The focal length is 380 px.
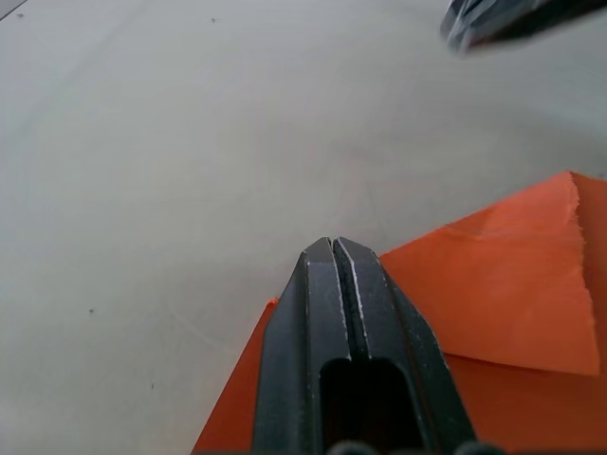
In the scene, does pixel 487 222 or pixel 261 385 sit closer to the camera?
pixel 261 385

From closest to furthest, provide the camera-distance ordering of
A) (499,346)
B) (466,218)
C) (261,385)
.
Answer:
(261,385) < (499,346) < (466,218)

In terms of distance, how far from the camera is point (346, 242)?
0.09 meters

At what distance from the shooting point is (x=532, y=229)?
97 mm

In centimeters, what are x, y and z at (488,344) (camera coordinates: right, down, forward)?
(4.1, 2.6, 8.3)

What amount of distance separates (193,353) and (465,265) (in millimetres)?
77

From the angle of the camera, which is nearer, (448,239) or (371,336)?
(371,336)

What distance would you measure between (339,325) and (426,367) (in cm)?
1.5

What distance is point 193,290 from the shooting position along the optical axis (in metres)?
0.12

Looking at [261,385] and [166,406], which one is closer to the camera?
[261,385]

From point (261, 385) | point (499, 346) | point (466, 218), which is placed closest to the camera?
point (261, 385)

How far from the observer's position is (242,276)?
0.12 metres

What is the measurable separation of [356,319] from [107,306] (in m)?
0.09

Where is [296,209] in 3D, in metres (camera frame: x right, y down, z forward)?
(-0.003, -0.006, 0.133)

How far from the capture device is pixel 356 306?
0.07 metres

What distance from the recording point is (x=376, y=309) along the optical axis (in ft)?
0.21

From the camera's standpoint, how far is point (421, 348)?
6.1 centimetres

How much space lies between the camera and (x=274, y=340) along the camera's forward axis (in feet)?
0.21

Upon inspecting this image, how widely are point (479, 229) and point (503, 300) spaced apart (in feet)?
0.07

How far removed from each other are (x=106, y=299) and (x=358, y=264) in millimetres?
84

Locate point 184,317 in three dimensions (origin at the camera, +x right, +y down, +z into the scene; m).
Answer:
(-0.035, 0.027, 0.111)

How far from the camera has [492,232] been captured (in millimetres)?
101
